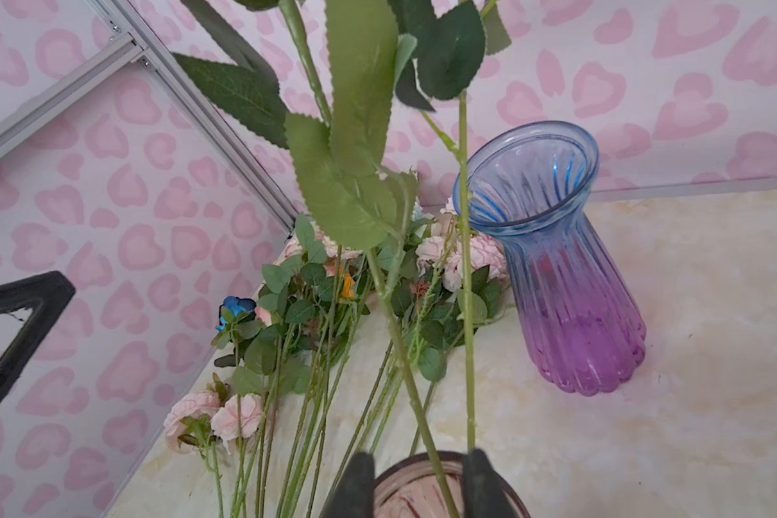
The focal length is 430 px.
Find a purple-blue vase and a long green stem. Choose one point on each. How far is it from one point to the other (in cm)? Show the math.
Purple-blue vase: pixel (536, 167), depth ~ 31.8 cm
Long green stem: pixel (287, 0), depth ~ 16.0 cm
Gap in the image plane ~ 14.2 cm
Depth gap = 31.8 - 16.0 = 15.8 cm
Total distance = sqrt(gap in the image plane**2 + depth gap**2) = sqrt(14.2**2 + 15.8**2) = 21.2 cm
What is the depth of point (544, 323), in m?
0.34
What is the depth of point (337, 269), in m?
0.61
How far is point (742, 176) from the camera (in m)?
0.48
